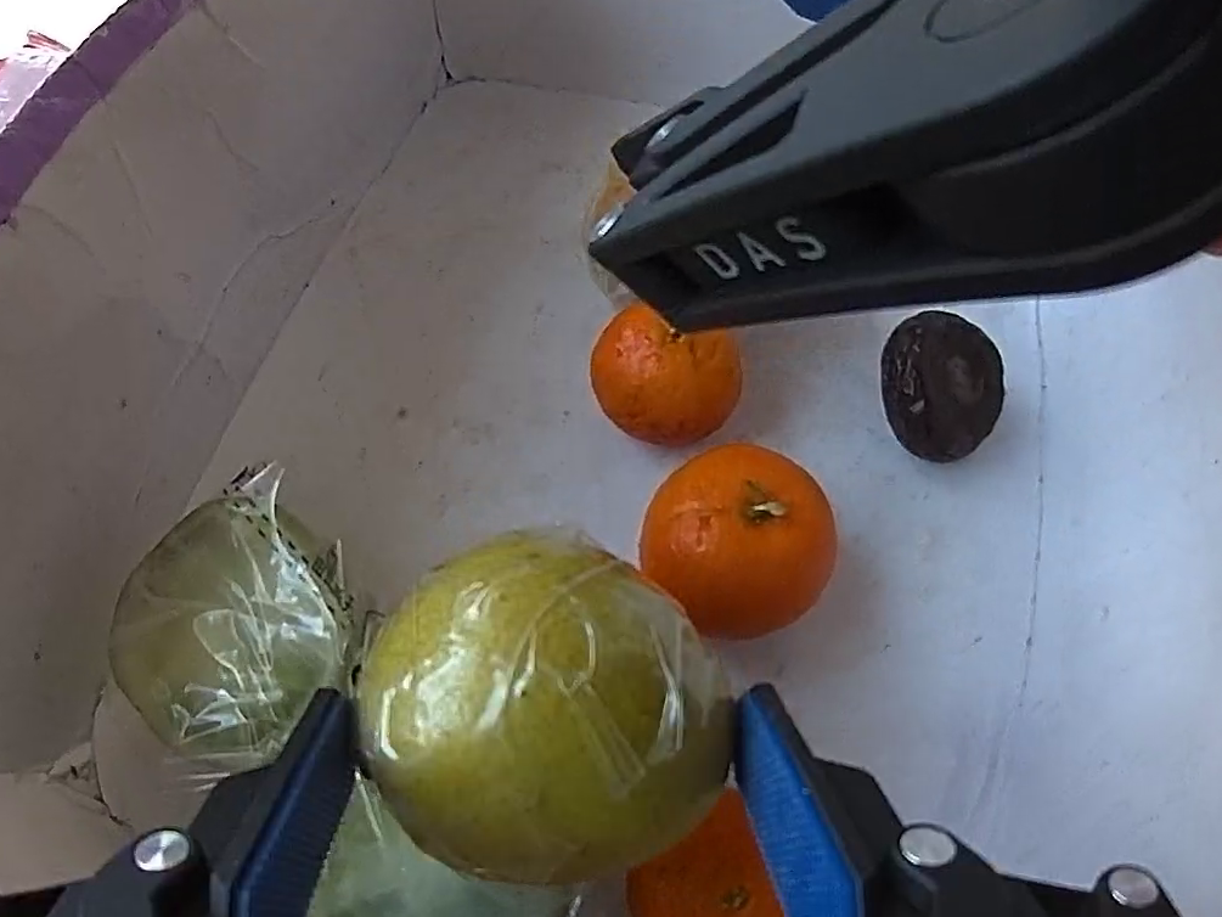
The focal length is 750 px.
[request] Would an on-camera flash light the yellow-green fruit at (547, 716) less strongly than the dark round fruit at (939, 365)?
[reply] no
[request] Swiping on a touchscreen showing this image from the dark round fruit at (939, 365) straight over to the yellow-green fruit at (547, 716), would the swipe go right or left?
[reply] left
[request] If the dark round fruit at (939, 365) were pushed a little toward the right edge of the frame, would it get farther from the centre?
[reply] yes
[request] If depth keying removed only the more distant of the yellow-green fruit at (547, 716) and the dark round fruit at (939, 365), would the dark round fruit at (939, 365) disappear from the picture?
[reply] yes
